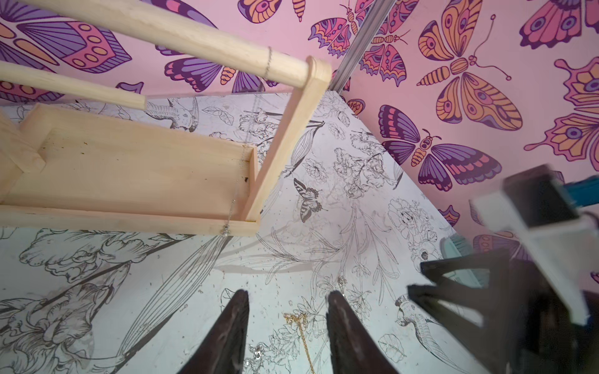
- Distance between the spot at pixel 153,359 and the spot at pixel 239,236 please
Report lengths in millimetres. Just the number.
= 156
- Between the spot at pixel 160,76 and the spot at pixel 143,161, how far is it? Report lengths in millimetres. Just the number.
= 189
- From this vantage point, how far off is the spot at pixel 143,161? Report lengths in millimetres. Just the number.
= 327
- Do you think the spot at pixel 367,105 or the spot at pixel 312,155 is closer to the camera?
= spot at pixel 312,155
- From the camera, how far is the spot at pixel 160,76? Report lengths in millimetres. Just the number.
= 413
